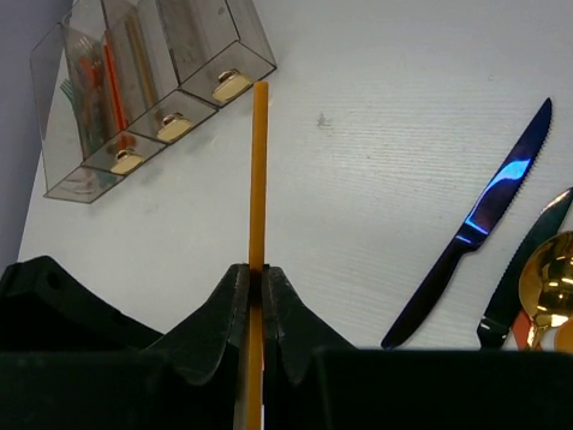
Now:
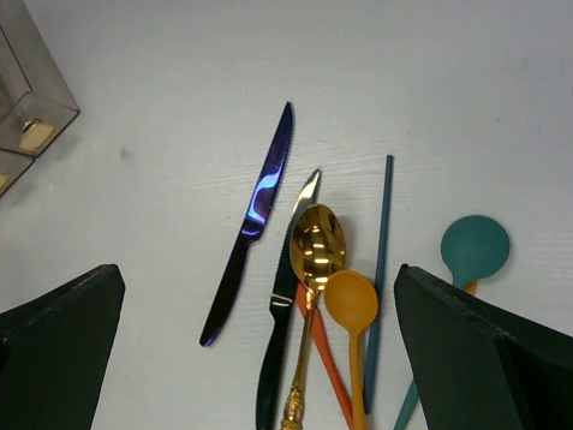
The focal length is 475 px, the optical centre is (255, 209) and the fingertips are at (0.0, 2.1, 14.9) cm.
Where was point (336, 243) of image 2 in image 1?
out of view
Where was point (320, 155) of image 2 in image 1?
out of view
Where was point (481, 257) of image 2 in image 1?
out of view
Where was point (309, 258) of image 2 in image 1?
[551, 292]
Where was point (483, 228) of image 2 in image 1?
out of view
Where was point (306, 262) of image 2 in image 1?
[545, 295]
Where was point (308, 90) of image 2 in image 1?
out of view
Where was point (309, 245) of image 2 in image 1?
[556, 277]
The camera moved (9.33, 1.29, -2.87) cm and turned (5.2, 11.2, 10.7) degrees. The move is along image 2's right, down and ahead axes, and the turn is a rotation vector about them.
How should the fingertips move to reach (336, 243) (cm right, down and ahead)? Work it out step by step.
In image 1: out of view, so can't triangulate
Depth by eye ≈ 33.9 cm
Right of the camera = (x - centre x) * depth / focal length = (336 - 255) * 33.9 / 475 = 5.8 cm
Down from the camera = (y - centre y) * depth / focal length = (243 - 209) * 33.9 / 475 = 2.4 cm
Offset = (right, down, depth) - fingertips = (5.8, 2.4, 33.9) - (0.0, 2.1, 14.9) = (5.8, 0.3, 19.0) cm
Would closing now pinch that exact spot? no
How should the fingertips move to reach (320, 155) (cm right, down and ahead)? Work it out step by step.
In image 1: out of view, so can't triangulate
Depth by eye ≈ 37.4 cm
Right of the camera = (x - centre x) * depth / focal length = (320 - 255) * 37.4 / 475 = 5.1 cm
Down from the camera = (y - centre y) * depth / focal length = (155 - 209) * 37.4 / 475 = -4.3 cm
Offset = (right, down, depth) - fingertips = (5.1, -4.3, 37.4) - (0.0, 2.1, 14.9) = (5.1, -6.4, 22.5) cm
Would closing now pinch that exact spot? no
